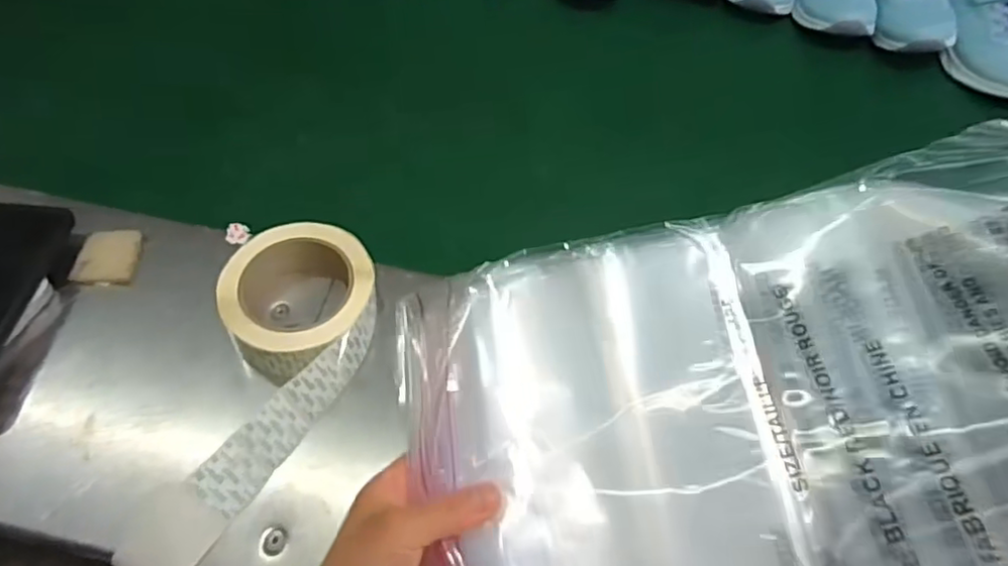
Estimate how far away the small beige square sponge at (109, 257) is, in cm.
50.2
